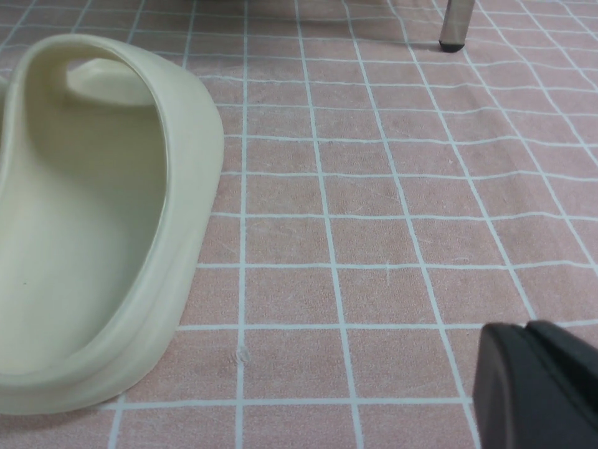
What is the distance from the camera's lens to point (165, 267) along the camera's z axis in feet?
0.833

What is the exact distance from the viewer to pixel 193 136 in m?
0.304

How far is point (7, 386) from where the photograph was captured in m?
0.212

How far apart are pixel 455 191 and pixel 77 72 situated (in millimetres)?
250

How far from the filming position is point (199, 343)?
266 mm

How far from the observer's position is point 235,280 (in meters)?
0.297

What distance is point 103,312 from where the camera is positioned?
25.9 cm

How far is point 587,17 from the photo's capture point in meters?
0.581

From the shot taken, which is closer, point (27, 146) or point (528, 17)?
point (27, 146)

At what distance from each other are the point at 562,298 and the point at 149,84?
0.239 m

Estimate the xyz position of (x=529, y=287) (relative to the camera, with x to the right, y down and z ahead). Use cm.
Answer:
(12.3, 3.4, 30.7)

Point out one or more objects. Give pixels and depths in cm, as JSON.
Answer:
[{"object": "cream slides", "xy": [70, 219], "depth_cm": 30.1}]

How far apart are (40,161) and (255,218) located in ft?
0.407

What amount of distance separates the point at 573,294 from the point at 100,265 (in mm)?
247

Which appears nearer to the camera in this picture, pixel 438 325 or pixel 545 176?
pixel 438 325

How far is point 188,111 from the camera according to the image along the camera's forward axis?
0.306 metres

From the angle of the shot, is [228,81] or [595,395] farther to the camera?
[228,81]

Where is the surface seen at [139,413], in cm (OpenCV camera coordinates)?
(-6.8, 8.0, 23.9)
